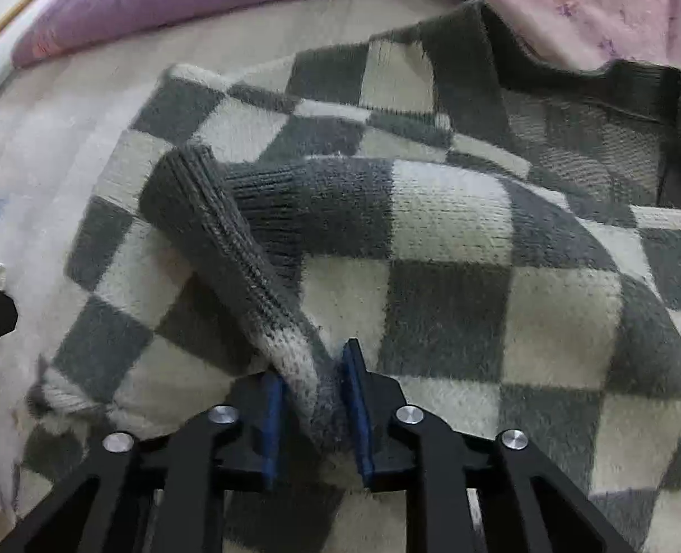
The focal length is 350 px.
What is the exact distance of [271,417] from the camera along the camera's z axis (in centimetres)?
8.3

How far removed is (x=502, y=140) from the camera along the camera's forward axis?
0.587 feet

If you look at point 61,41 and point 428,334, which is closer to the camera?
point 428,334

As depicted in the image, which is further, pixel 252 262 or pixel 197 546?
pixel 252 262

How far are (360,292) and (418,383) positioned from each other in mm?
42

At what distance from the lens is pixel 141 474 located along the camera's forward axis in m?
0.061

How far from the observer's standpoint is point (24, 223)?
0.243 metres

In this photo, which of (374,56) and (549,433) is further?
(374,56)

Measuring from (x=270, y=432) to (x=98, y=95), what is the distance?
1.426ft

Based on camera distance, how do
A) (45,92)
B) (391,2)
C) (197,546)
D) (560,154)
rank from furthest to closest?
1. (45,92)
2. (391,2)
3. (560,154)
4. (197,546)

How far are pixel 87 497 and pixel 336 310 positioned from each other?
105 mm

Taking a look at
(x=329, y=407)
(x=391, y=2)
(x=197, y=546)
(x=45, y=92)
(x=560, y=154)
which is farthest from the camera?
(x=45, y=92)

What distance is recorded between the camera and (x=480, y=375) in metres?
0.123

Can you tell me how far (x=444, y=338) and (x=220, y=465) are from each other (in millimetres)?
92

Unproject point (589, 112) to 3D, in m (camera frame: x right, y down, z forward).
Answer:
(0.177, -0.110, 0.173)

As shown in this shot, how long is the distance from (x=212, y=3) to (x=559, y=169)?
0.418 m

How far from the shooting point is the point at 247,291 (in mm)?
115

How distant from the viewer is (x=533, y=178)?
6.34 inches

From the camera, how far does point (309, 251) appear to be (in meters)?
0.135

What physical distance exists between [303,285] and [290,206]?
0.104 feet

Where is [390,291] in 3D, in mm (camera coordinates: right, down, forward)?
(19, 6, 131)

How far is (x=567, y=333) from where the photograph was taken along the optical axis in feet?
0.392

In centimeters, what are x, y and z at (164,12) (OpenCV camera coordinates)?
(-22.8, -35.4, 31.3)
